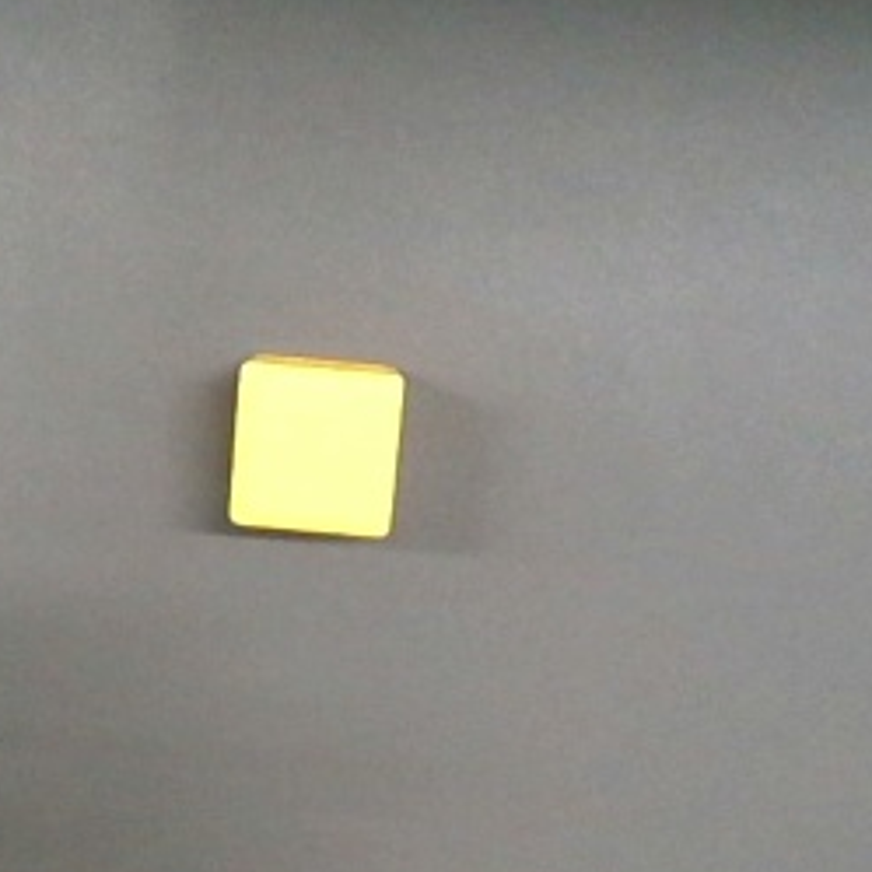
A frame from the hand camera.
Operator: In the real world, how wide is the yellow block? [inches]
Robot: 2.0 inches
Operator: camera to the yellow block distance pls
[inches]
Robot: 16.6 inches
